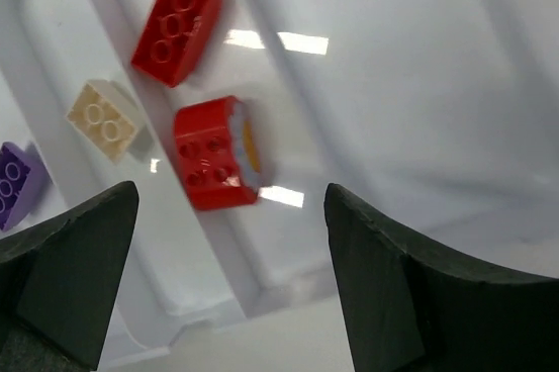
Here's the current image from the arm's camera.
- To list the purple lego at column 16, row 181 ahead of the red lego at column 185, row 13 when naming things across the image from one edge to the other, which edge, right or left, do you begin at?
- Left
- Which direction, right or left, would the purple lego at column 16, row 181 travel in this view if relocated to the gripper's other side?
- Right
- If the photo were flipped upside down, which of the purple lego at column 16, row 181 or the red lego at column 185, row 13 would end up nearer the top edge?
- The purple lego
